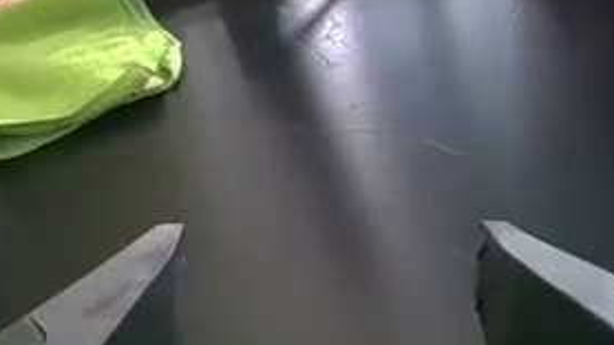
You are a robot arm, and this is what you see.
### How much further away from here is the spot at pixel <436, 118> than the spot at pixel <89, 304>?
300mm

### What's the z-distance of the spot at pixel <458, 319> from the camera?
268mm

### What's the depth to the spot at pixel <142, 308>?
79mm

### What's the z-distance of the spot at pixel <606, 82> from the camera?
374mm

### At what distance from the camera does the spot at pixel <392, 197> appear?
332mm

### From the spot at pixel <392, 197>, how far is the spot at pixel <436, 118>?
66mm

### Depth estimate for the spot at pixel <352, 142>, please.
374mm

